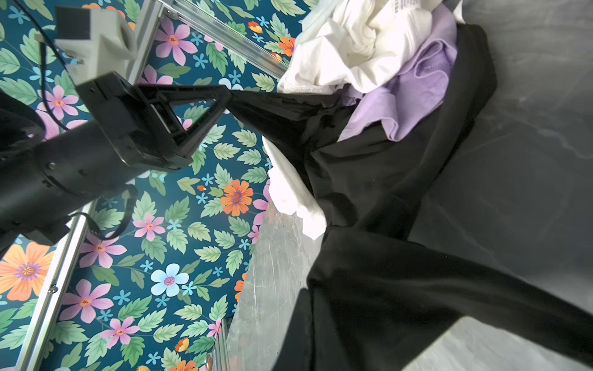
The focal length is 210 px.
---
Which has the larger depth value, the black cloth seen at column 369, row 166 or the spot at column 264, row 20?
spot at column 264, row 20

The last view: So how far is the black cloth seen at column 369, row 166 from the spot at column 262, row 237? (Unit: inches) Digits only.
16.5

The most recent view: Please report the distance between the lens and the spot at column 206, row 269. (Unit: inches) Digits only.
24.1

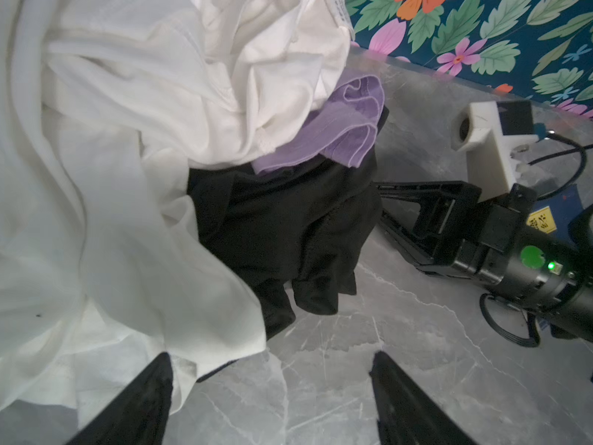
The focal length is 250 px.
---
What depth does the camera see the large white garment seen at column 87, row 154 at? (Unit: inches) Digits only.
4.2

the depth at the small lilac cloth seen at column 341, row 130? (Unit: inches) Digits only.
6.0

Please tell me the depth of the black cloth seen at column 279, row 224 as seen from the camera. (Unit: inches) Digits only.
6.0

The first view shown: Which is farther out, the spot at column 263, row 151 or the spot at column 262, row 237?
spot at column 263, row 151

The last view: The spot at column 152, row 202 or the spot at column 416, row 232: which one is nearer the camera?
spot at column 152, row 202

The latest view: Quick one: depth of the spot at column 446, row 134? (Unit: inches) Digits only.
13.3

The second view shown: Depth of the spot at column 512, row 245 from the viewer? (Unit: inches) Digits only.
7.1

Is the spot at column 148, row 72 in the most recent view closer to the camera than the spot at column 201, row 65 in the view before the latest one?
yes

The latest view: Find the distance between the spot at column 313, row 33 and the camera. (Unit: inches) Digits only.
7.4

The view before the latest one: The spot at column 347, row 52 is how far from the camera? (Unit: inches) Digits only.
8.8

